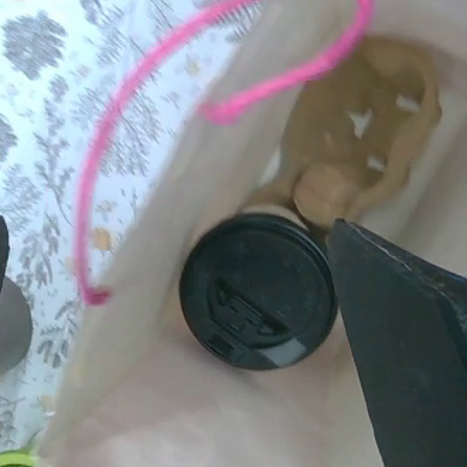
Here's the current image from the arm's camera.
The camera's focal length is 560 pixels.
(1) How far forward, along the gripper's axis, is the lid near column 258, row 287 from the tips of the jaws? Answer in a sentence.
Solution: Along the gripper's pointing direction, the lid near column 258, row 287 lies ahead of the fingertips by 6.1 cm.
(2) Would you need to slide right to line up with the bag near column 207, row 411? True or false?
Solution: true
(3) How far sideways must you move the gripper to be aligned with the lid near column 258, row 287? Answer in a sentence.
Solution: The lateral offset of the lid near column 258, row 287 from the gripper fingertips is 4.8 cm to the right.
